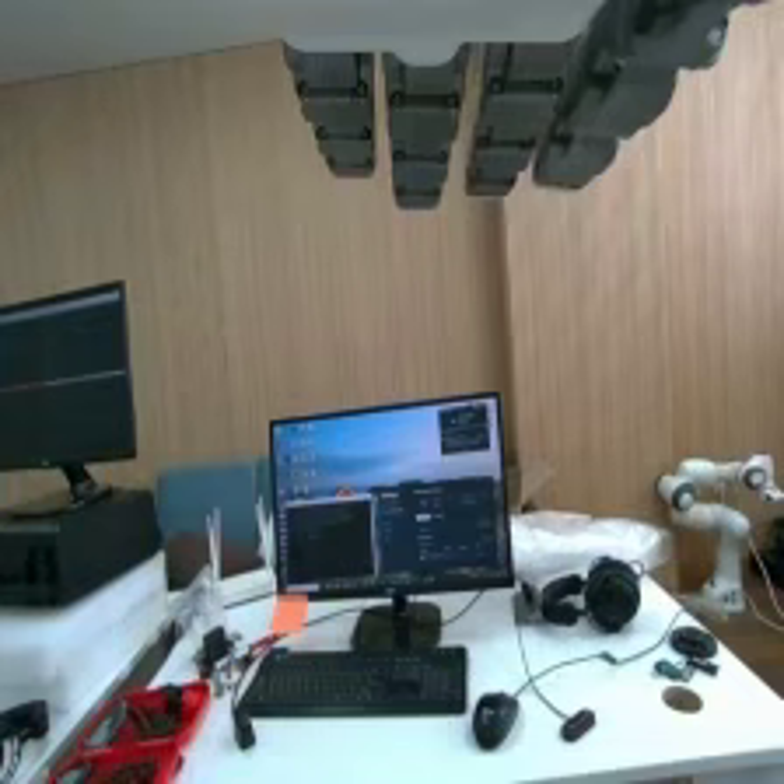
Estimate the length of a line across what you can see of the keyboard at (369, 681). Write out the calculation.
Real size ≈ 43.4 cm
Endpoints: (249, 684), (463, 680)
Size in pixels = √((463 - 249)² + (684 - 680)²) = 214 px
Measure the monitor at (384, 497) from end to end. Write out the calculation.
Real size ≈ 53.7 cm
Endpoints: (270, 505), (500, 490)
Size in pixels = √((500 - 270)² + (505 - 490)²) = 230 px
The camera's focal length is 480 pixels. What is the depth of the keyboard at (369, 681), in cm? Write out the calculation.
Distance from the camera = focal length · real size / size in pixels = 480 · 43.4 / 214 = 97.3 cm
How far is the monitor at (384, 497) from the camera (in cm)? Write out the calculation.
Distance from the camera = focal length · real size / size in pixels = 480 · 53.7 / 230 = 112.1 cm
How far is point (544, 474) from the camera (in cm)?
232.8
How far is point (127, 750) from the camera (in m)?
0.83
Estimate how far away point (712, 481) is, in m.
2.41
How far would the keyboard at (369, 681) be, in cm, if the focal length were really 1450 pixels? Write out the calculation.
Distance from the camera = focal length · real size / size in pixels = 1450 · 43.4 / 214 = 294.1 cm
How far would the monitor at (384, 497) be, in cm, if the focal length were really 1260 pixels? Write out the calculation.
Distance from the camera = focal length · real size / size in pixels = 1260 · 53.7 / 230 = 294.2 cm
